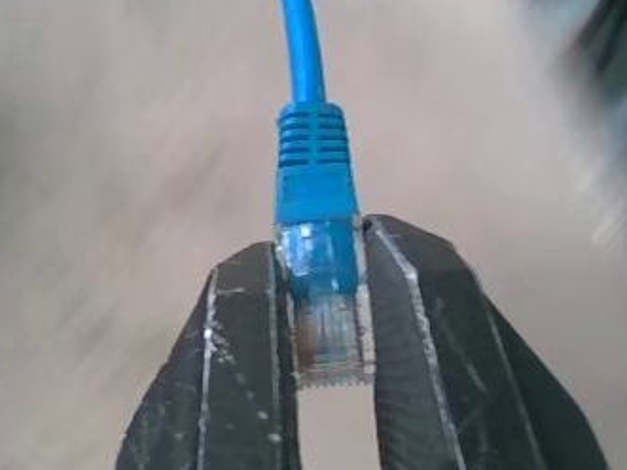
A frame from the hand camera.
Question: What's the distance from my viewpoint to pixel [29, 65]? No need to be exact.
Answer: 197 millimetres

Question: Tell me: pixel [80, 292] or pixel [29, 86], which is nearer the camera?
Answer: pixel [80, 292]

Question: Please report how much more distance separates the camera from pixel [91, 110] than from pixel [224, 408]. No need to be exact.
Answer: 133 millimetres

Question: please estimate depth for pixel [23, 419]
No need to be exact.
Answer: 131 millimetres

Question: For this image, determine the depth of pixel [491, 326]. No need to be exact.
Answer: 74 millimetres

